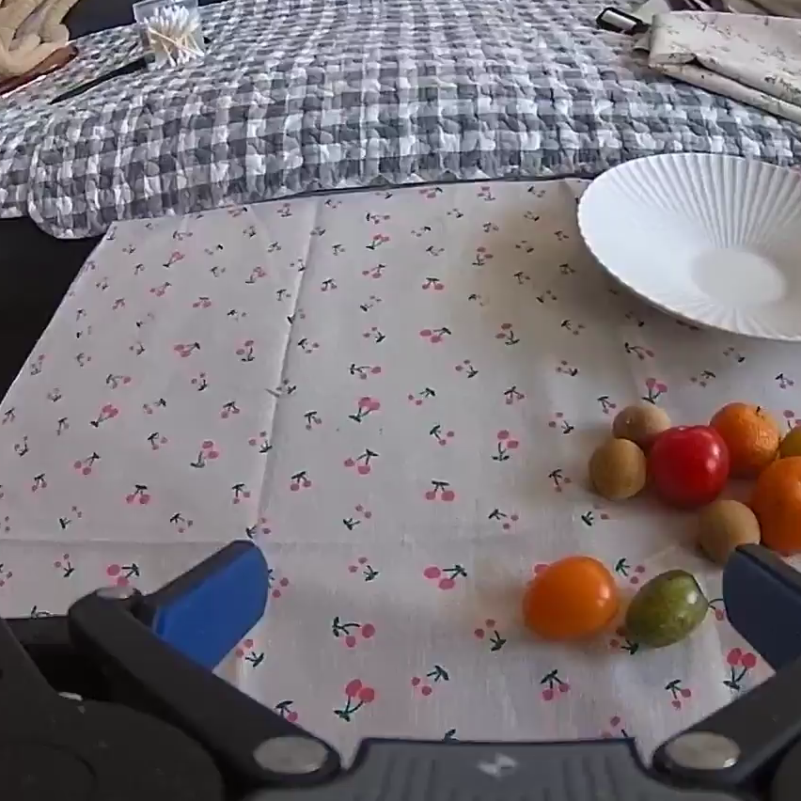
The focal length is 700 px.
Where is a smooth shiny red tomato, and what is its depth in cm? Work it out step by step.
Pixel: (690, 458)
Opposite edges: (648, 466), (730, 466)
Size in pixels = 730 - 648 = 82 px
Physical size ≈ 3.8 cm
Distance = focal length × physical size / size in pixels = 700 × 3.8 / 82 = 32.4 cm
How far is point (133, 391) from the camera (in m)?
0.377
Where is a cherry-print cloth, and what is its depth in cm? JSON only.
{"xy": [376, 385], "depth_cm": 38.2}
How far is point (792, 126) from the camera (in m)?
0.551
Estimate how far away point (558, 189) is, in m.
0.523
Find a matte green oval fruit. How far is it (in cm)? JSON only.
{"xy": [669, 606], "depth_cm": 25.7}
